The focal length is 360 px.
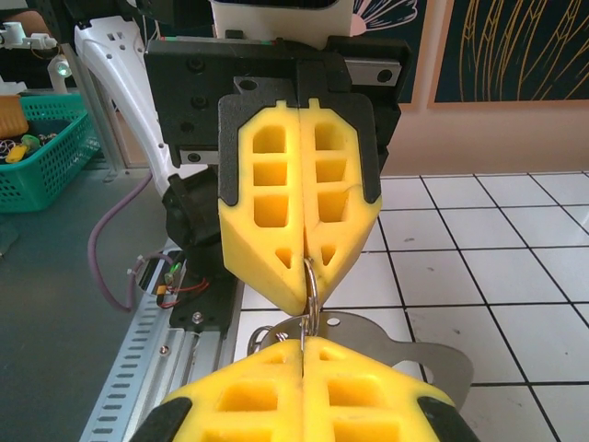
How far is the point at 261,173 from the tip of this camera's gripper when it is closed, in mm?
56

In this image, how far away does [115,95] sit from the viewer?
0.40 meters

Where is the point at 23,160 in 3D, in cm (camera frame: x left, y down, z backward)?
(41.1, -9.7, -54.6)

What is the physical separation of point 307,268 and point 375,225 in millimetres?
479

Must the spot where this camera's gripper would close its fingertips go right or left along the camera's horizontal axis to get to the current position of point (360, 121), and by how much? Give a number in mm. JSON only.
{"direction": "right", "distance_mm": 20}

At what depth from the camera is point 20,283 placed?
490 mm

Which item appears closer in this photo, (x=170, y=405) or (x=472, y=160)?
(x=170, y=405)

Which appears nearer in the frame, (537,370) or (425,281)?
(537,370)

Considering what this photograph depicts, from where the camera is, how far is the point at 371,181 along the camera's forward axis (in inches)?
4.49

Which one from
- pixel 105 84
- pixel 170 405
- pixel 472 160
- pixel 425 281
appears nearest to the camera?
pixel 170 405

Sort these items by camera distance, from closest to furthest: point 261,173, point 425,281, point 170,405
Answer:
point 170,405 < point 261,173 < point 425,281

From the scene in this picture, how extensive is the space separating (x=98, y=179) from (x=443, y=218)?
638mm

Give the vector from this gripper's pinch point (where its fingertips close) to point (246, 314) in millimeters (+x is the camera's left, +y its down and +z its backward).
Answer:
(60, 73, -344)

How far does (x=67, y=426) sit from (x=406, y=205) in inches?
20.76

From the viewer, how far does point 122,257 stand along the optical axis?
1.728 ft

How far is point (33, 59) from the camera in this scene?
109.8 centimetres

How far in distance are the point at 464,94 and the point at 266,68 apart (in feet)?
2.12

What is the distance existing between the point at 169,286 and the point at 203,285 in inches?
1.83

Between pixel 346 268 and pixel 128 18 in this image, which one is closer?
pixel 346 268

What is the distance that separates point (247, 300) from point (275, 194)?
36.3 centimetres

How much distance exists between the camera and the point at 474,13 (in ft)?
1.92

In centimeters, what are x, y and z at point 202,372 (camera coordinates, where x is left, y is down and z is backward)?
(9.6, 15.5, -38.0)

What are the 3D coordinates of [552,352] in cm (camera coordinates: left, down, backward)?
(-27.5, 13.5, -38.2)

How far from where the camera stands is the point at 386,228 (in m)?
0.56

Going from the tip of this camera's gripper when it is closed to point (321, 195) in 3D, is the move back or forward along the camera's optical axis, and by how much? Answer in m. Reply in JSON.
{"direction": "forward", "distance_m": 0.019}

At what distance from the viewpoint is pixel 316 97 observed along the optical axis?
0.12m

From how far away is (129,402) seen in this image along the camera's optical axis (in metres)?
0.36
